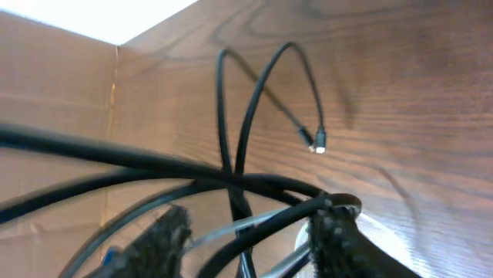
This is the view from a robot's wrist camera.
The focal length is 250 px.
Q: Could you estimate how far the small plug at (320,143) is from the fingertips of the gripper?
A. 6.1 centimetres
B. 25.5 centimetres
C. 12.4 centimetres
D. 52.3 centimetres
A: B.
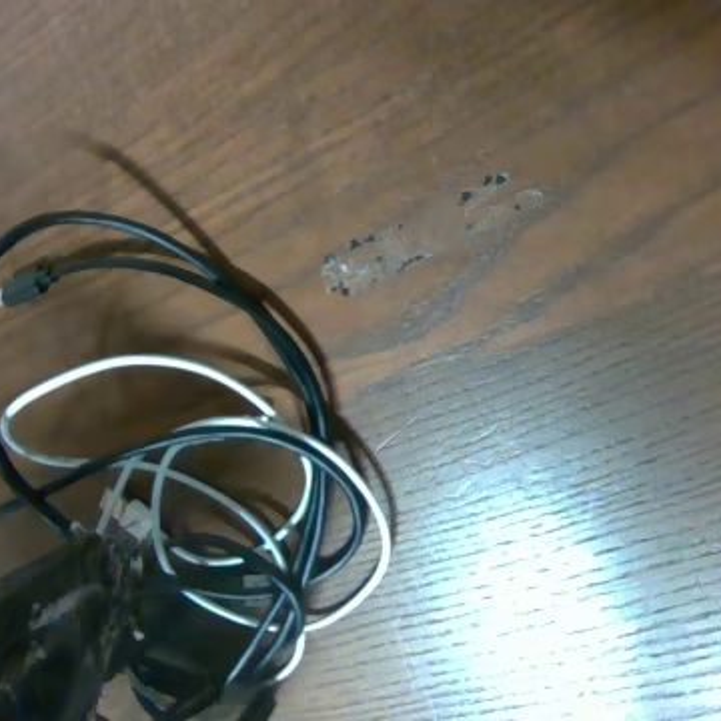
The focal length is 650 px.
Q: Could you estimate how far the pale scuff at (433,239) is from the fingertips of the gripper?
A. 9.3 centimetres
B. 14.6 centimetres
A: B.
